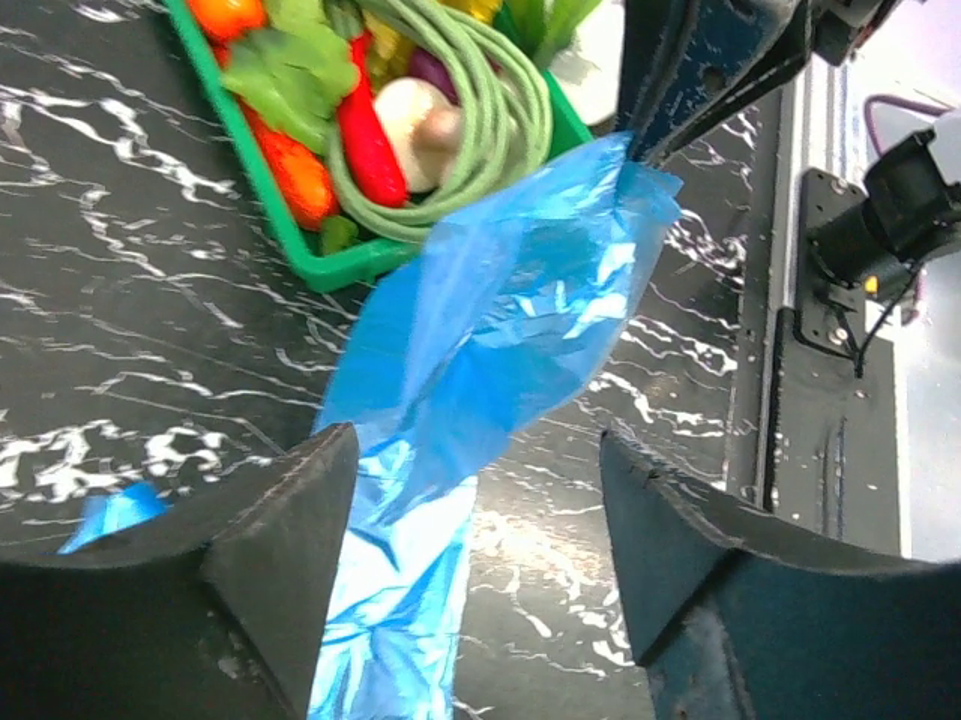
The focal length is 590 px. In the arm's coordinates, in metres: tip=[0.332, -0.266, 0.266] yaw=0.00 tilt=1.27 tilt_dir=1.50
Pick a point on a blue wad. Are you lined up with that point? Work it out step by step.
Blue wad: at (565, 239)
Spot straight below the gripper: (388, 539)
Error right in the picture ≈ 0.030 m
Error up in the picture ≈ 0.070 m
Picture right, in the arm's axes = (cos(yaw), sin(yaw)) = (cos(0.00), sin(0.00)) = (1.000, 0.000)
Picture up, in the arm's axes = (-sin(yaw), cos(yaw)) = (0.000, 1.000)
Move = error right × picture right + error up × picture up = 0.030 × (1.000, 0.000) + 0.070 × (0.000, 1.000) = (0.030, 0.070) m
Target = tip + move = (0.332, -0.266) + (0.030, 0.070) = (0.362, -0.196) m
Distance to move = √(0.030² + 0.070²) = 0.076 m
Lined up (within 0.02 m)? 0.076 ≥ 0.02, so no
